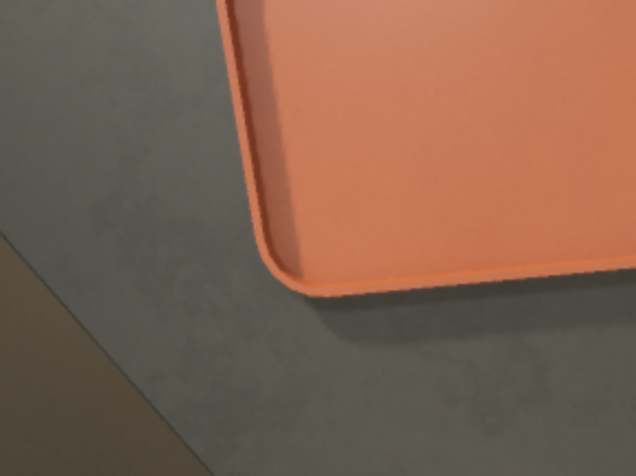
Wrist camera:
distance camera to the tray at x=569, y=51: 0.19m
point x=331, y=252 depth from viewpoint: 0.21m
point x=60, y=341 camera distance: 0.82m
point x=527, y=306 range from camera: 0.20m
